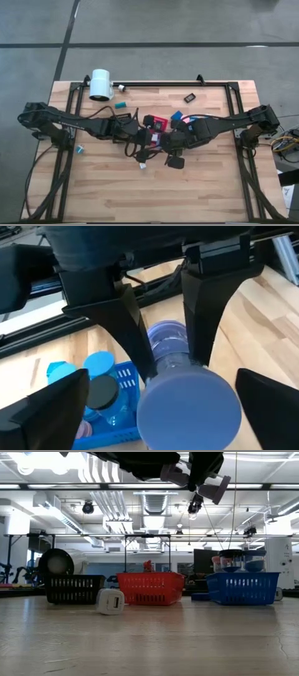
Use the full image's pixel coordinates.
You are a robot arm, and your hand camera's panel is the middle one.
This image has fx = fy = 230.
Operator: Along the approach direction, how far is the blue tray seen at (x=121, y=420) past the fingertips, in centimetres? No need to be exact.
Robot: Approx. 15 centimetres.
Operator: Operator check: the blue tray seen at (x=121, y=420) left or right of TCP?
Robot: Left.
